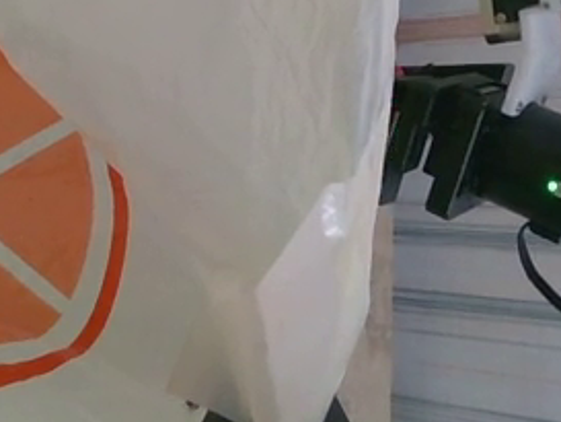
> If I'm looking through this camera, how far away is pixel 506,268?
About 33.4 inches.
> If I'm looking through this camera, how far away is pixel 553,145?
About 15.4 inches.
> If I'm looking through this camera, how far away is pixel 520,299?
About 33.2 inches.
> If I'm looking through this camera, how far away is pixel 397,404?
About 36.0 inches.
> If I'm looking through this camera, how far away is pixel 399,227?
About 35.7 inches.
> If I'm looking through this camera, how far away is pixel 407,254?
About 35.6 inches.
